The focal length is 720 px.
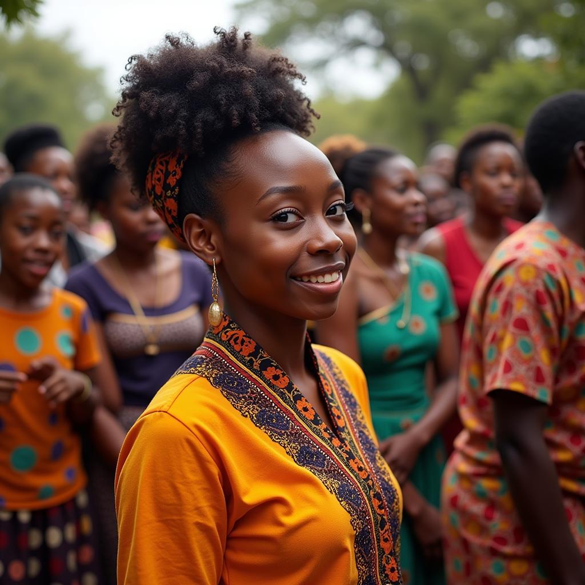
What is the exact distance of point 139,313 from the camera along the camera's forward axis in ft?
11.5

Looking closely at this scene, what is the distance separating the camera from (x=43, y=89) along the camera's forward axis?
3170 centimetres

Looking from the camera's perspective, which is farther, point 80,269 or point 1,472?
point 80,269

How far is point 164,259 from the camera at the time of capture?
3.85 m

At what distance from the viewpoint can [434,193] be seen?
7.58 meters

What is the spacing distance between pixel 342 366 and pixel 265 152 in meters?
0.76

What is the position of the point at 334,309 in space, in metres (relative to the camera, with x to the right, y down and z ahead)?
(0.10, 0.04, 1.67)

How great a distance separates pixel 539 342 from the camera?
2.23 metres

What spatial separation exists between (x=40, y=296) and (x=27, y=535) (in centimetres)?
101

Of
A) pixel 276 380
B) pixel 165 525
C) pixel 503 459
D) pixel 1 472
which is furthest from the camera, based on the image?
pixel 1 472

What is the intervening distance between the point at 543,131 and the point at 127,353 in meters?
2.08

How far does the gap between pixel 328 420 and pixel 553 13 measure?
20.4 feet

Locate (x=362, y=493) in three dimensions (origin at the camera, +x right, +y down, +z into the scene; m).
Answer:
(0.17, 0.48, 1.71)

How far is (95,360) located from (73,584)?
948 mm

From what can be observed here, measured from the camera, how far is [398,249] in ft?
13.0

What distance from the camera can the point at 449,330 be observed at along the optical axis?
3.74 m

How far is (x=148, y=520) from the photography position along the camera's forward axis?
4.80ft

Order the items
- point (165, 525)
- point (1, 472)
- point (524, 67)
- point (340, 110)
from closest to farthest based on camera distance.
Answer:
point (165, 525), point (1, 472), point (524, 67), point (340, 110)

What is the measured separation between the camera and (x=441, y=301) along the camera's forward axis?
375cm

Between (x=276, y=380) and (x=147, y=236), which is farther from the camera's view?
(x=147, y=236)

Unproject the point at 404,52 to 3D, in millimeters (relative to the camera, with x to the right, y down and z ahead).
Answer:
(5101, -10916, 32781)

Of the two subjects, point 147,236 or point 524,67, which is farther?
point 524,67

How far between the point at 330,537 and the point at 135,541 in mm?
412
